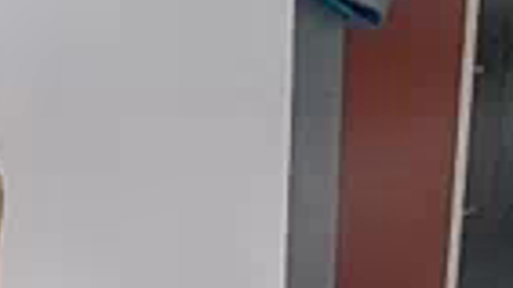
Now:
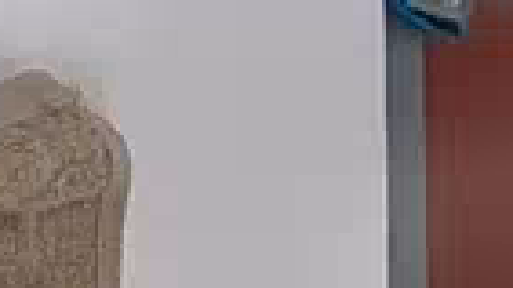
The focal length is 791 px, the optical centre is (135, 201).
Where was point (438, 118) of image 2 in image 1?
[354, 102]
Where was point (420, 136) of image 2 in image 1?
[336, 119]
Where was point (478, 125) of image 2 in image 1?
[391, 111]
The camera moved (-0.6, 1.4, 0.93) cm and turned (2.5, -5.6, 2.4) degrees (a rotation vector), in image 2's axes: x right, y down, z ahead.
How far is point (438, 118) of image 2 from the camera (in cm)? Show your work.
In image 1: (354, 102)
Lens distortion: small
Without the rotation = (354, 102) rotated by (-2.5, 5.6, -2.4) degrees = (435, 123)
Parallax in y = 123 − 118 = 5 px, too small to triangulate
Depth ≈ 209.2 cm
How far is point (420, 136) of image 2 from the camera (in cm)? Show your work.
In image 1: (336, 119)
Lens distortion: small
Without the rotation = (336, 119) rotated by (-2.5, 5.6, -2.4) degrees = (417, 142)
Parallax in y = 142 − 136 = 6 px, too small to triangulate
Depth ≈ 202.8 cm
